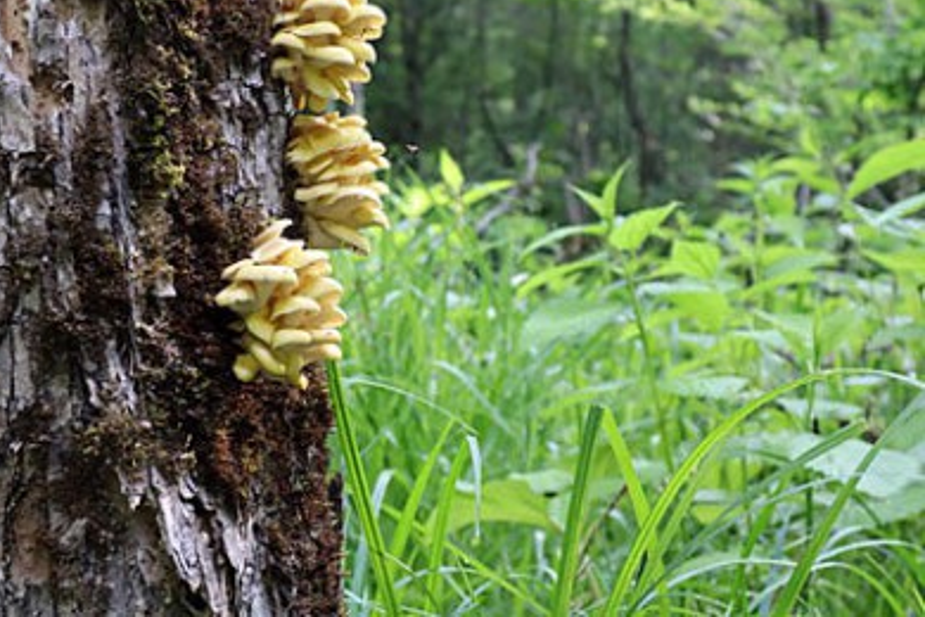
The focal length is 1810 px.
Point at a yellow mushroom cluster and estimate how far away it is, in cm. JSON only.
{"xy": [283, 307], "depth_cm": 127.9}
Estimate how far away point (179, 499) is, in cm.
127.3
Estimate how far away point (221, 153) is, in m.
1.341
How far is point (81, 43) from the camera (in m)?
1.253
